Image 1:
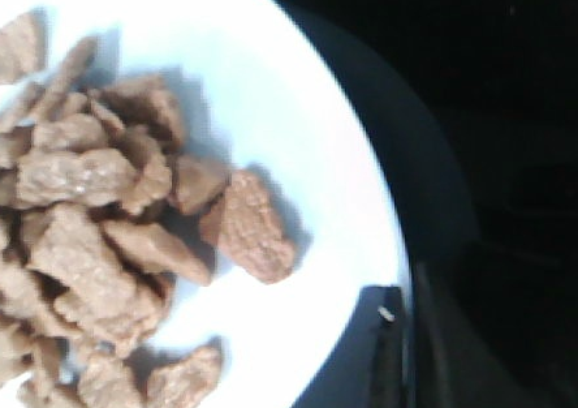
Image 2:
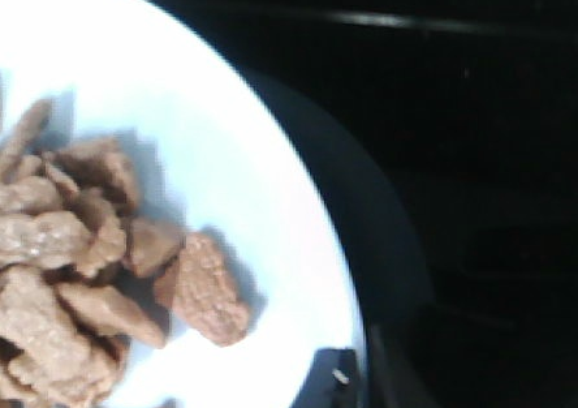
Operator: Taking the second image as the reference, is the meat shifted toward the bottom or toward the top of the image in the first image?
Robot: Toward the top.
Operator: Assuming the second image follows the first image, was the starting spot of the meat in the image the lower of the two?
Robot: No.
